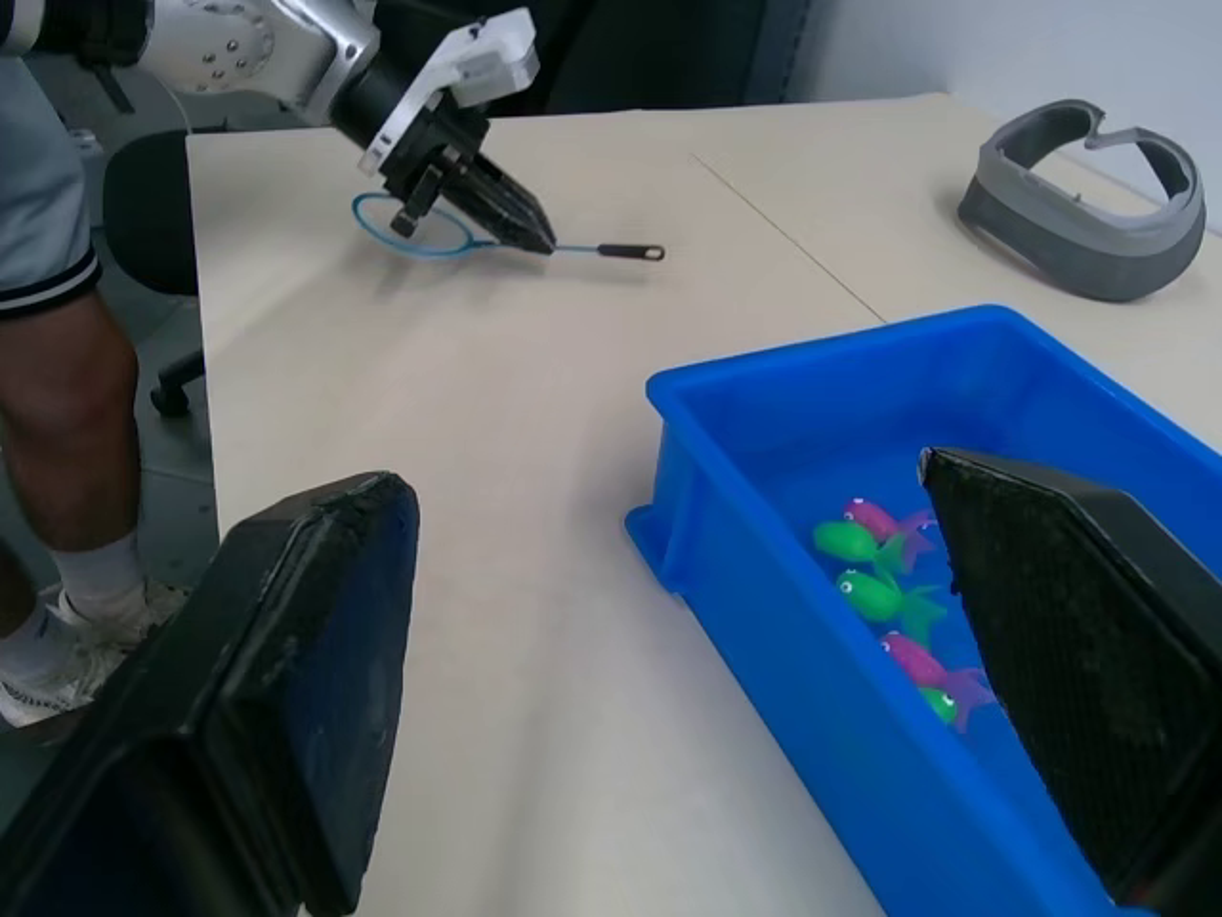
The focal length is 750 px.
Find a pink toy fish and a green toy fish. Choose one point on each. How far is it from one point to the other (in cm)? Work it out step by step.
Pink toy fish: at (919, 658), depth ≈ 26.5 cm
Green toy fish: at (875, 600), depth ≈ 27.9 cm
Difference in the image plane ≈ 2.1 cm
Depth difference = 27.9 - 26.5 = 1.4 cm
Total distance = √(difference in the image plane² + depth difference²) = √(2.1² + 1.4²) = 2.5 cm
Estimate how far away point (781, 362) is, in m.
0.28
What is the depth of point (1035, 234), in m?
0.53
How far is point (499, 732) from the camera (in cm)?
24.7
